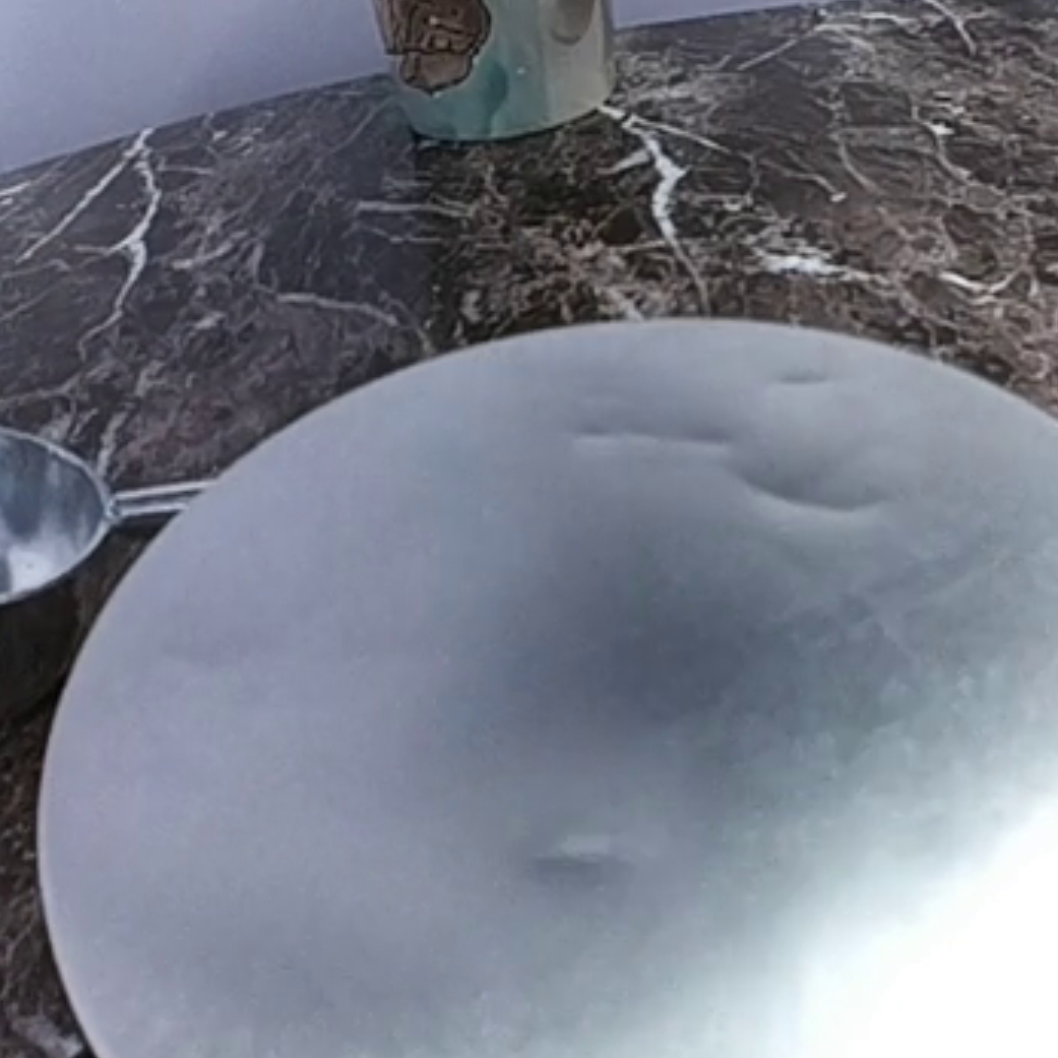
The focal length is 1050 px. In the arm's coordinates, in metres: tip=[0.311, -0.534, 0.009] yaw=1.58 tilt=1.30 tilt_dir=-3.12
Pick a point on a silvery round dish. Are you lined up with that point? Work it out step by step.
Silvery round dish: pixel (693, 739)
Spot straight below the gripper: (679, 984)
Error right in the image ≈ 0.004 m
Error up in the image ≈ 0.002 m
Image right, in the arm's axes = (cos(yaw), sin(yaw)) = (cos(1.58), sin(1.58)) = (-0.009, 1.000)
Image up, in the arm's axes = (-sin(yaw), cos(yaw)) = (-1.000, -0.009)
Move = error right · image right + error up · image up = 0.004 · (-0.009, 1.000) + 0.002 · (-1.000, -0.009) = (-0.002, 0.004) m
Target = tip + move = (0.311, -0.534) + (-0.002, 0.004) = (0.309, -0.530) m
Distance to move = √((-0.002)² + 0.004²) = 0.004 m
Lined up (within 0.02 m)? 0.004 < 0.02, so yes
